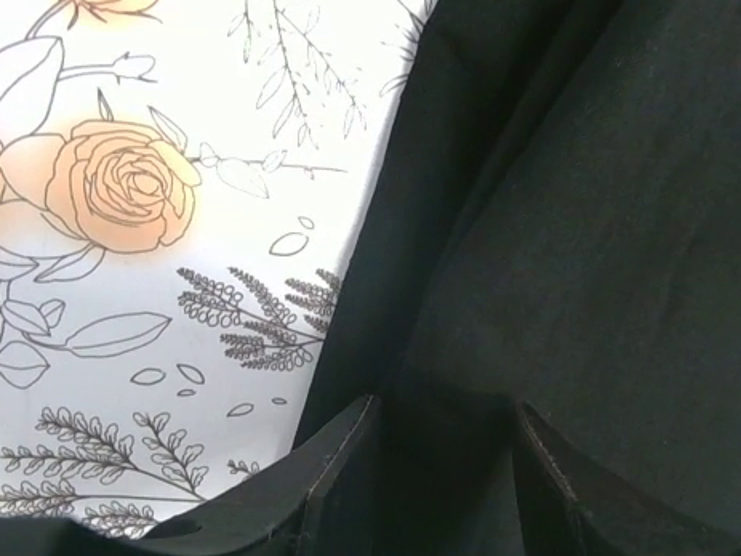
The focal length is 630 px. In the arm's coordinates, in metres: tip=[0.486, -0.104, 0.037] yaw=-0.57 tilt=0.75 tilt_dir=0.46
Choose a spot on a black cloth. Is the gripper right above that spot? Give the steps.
Black cloth: at (664, 220)
Spot straight below the gripper: (424, 401)
Offset right in the image ≈ 0.071 m
Offset up in the image ≈ 0.044 m
Image right, in the arm's axes = (cos(yaw), sin(yaw)) = (cos(-0.57), sin(-0.57)) = (0.842, -0.540)
Image up, in the arm's axes = (-sin(yaw), cos(yaw)) = (0.540, 0.842)
Move = offset right × image right + offset up × image up = 0.071 × (0.842, -0.540) + 0.044 × (0.540, 0.842) = (0.084, -0.001) m
Goal = tip + move = (0.486, -0.104) + (0.084, -0.001) = (0.570, -0.105) m
Length of the move = √(0.084² + (-0.001)²) = 0.084 m
Lined up (within 0.02 m)? 0.084 ≥ 0.02, so no
